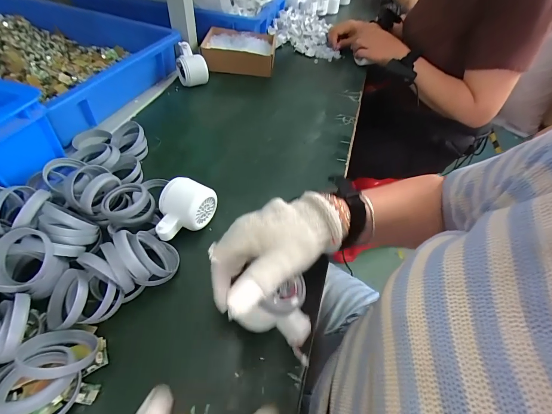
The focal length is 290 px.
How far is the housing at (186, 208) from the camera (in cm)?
36.8
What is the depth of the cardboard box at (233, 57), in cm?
72.3
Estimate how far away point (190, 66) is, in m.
0.600
